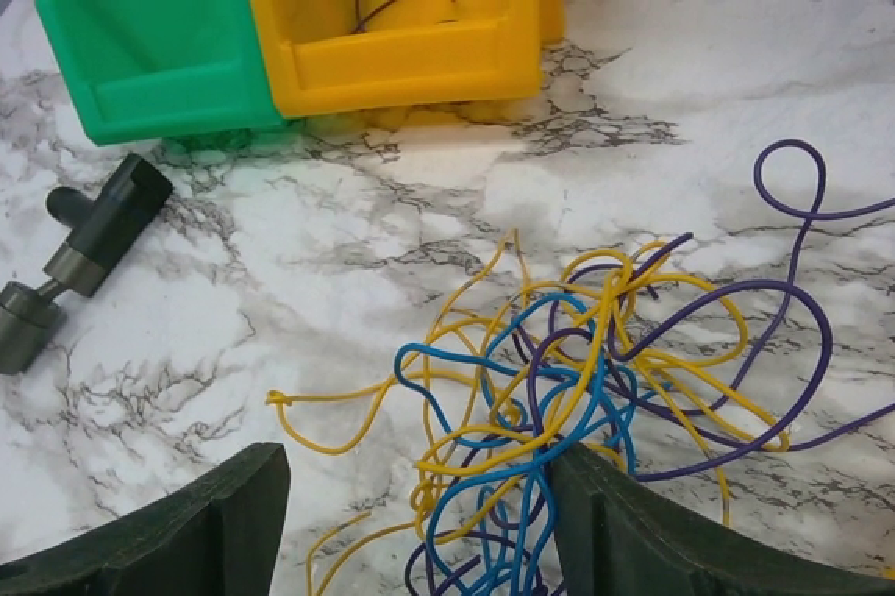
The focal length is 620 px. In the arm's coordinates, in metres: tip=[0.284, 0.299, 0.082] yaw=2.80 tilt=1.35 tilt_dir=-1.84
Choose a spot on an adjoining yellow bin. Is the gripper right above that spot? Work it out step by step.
Adjoining yellow bin: at (339, 55)
Going straight down, the gripper lands at: (481, 514)
Offset right in the picture ≈ -0.041 m
Offset up in the picture ≈ 0.186 m
Picture right, in the arm's axes = (cos(yaw), sin(yaw)) = (cos(2.80), sin(2.80)) = (-0.942, 0.335)
Picture up, in the arm's axes = (-sin(yaw), cos(yaw)) = (-0.335, -0.942)
Move = offset right · picture right + offset up · picture up = -0.041 · (-0.942, 0.335) + 0.186 · (-0.335, -0.942) = (-0.024, -0.189) m
New position = tip + move = (0.284, 0.299) + (-0.024, -0.189) = (0.260, 0.110) m
Length of the move = √((-0.024)² + (-0.189)²) = 0.191 m
Lined up (within 0.02 m)? 0.191 ≥ 0.02, so no
